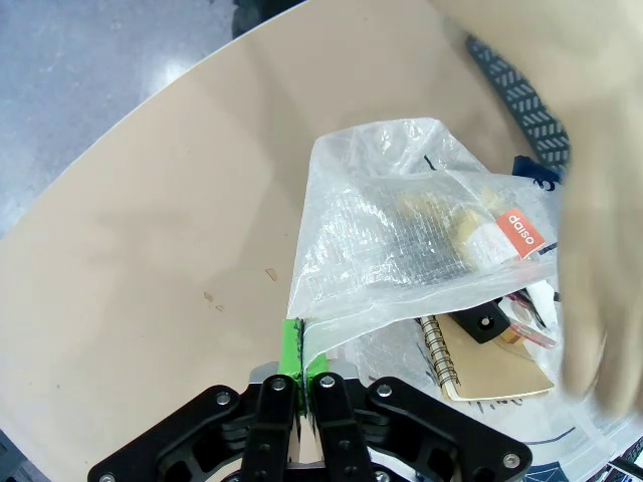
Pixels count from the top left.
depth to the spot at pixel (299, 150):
31.4 cm
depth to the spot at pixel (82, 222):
27.6 cm
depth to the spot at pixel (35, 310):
26.8 cm
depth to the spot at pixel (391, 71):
32.7 cm
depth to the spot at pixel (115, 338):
28.9 cm
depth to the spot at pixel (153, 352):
29.8 cm
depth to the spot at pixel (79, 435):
28.2 cm
